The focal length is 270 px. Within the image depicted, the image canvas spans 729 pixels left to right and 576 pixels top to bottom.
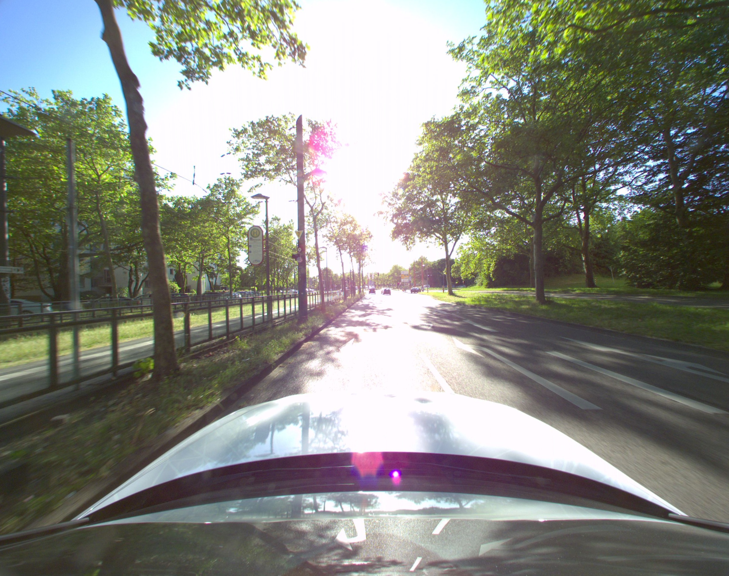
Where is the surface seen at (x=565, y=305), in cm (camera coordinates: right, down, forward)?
(999, 96, 1390)

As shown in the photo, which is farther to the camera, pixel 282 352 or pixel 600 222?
pixel 600 222

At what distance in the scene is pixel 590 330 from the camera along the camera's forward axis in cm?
899

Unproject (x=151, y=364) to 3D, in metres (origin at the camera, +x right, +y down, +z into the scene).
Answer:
(-3.18, 1.12, 3.98)

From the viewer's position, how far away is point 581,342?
24.0ft

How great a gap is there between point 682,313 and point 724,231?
1180 cm

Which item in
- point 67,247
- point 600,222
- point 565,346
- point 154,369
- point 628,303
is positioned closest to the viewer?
point 67,247

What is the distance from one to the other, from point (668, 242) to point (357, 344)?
74.9 ft

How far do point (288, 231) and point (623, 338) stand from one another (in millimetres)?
38516

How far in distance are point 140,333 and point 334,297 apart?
1520 cm

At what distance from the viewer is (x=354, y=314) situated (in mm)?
16041

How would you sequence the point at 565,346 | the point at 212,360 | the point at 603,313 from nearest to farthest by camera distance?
the point at 212,360 < the point at 565,346 < the point at 603,313

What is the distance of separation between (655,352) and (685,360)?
27.5 inches

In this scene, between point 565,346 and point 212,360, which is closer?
point 212,360

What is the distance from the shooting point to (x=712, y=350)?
19.0 ft

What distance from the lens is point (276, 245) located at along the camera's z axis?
3868 cm

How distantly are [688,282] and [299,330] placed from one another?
21.5 m

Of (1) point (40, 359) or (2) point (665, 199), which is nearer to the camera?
(1) point (40, 359)

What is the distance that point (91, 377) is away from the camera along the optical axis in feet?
11.2

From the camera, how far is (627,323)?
8.55 metres

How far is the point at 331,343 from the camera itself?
25.2ft

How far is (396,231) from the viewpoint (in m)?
31.2

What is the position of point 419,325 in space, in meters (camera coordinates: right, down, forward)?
(2.03, 1.55, 11.04)
